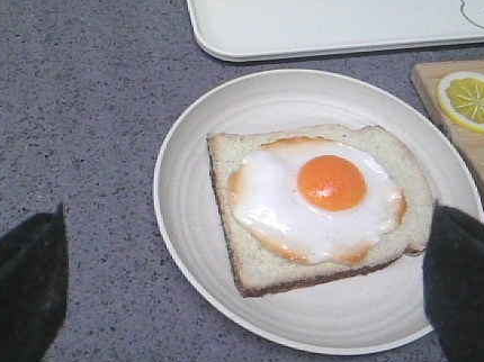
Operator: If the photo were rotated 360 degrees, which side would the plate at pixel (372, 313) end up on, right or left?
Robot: right
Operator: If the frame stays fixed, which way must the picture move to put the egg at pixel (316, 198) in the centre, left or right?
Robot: left
